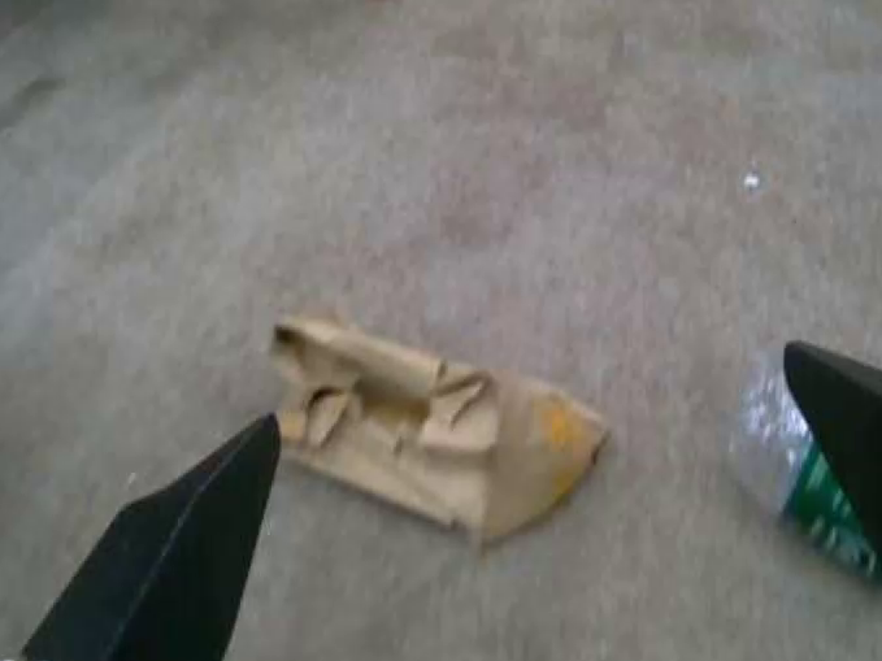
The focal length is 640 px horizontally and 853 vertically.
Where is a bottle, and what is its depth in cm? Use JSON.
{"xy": [791, 465], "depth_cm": 27.7}
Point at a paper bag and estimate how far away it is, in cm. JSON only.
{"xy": [430, 434], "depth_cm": 30.2}
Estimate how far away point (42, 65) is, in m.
0.674
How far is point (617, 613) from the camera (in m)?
0.288
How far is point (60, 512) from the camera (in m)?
0.345
